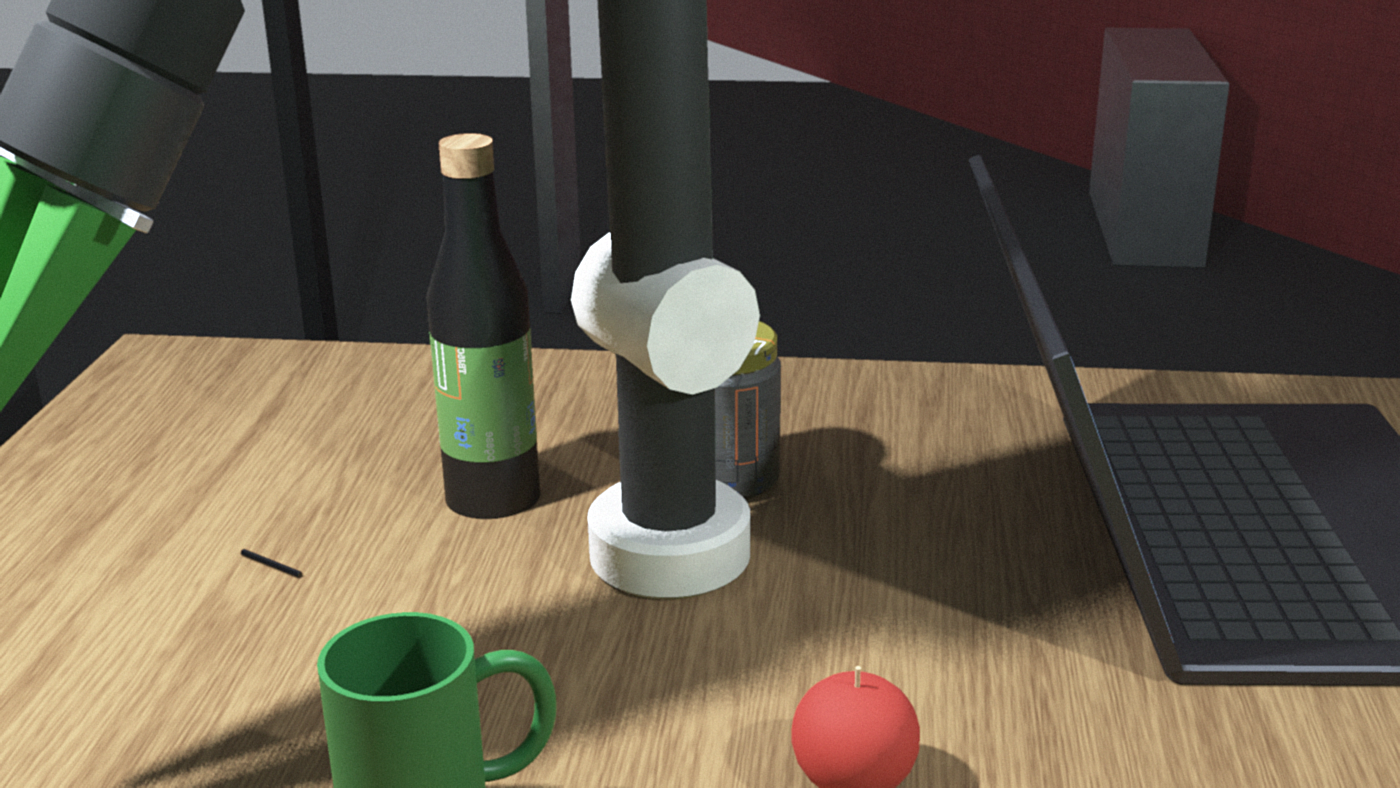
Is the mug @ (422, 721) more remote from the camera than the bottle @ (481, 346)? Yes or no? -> no
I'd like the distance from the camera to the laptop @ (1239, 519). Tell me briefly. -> It's about 95.1 centimetres away.
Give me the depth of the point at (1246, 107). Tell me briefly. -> 390.7 centimetres.
